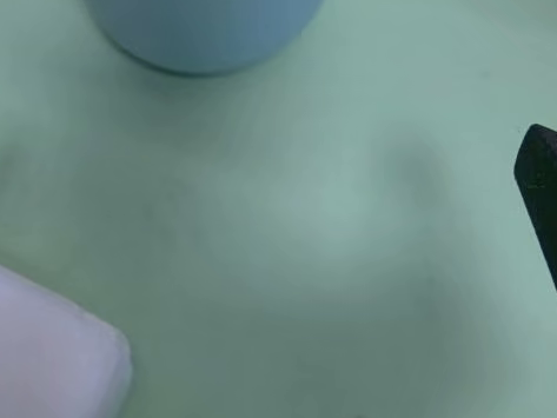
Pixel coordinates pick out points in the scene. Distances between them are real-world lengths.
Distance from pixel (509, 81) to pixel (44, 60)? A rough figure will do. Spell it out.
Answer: twelve centimetres
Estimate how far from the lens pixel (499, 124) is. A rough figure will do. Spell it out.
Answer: twenty centimetres
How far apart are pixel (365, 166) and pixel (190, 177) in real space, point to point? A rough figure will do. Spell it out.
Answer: four centimetres
